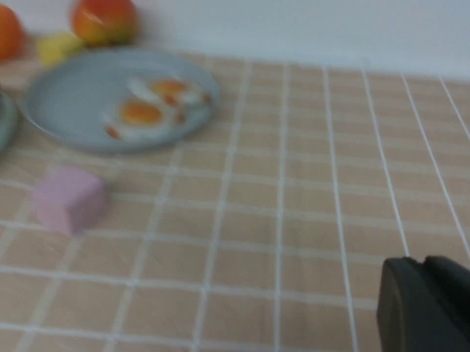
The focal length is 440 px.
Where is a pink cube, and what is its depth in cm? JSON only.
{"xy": [68, 196], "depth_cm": 30.3}
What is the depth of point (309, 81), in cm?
52.4
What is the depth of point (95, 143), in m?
0.38
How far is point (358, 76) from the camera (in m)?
0.54
